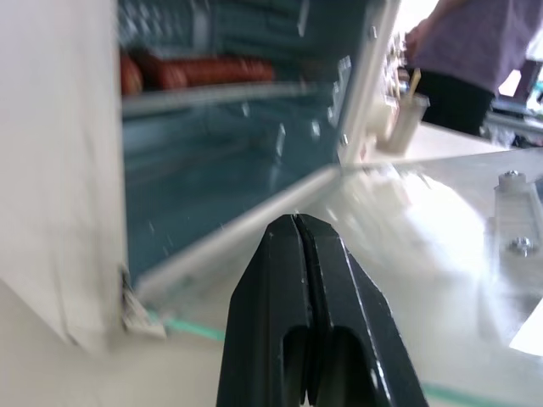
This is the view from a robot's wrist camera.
Which sits closer to the camera, point (114, 130) or point (275, 280), in this frame?
point (275, 280)
Please report how much more distance separates the camera from point (361, 98) than from point (79, 214). Round it.
8 inches
Measure how far point (79, 214) and point (361, 98) are from each other. Round it.
11 inches
At what distance from the camera does point (332, 236) appear? Round it.
3 inches
